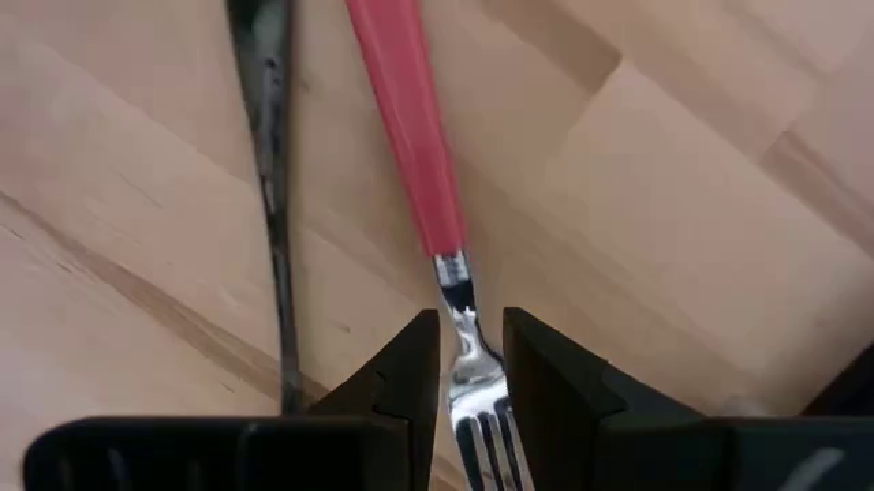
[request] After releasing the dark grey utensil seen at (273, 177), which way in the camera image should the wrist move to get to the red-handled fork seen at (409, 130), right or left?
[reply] right
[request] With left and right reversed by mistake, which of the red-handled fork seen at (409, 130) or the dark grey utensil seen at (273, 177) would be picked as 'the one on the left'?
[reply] the red-handled fork
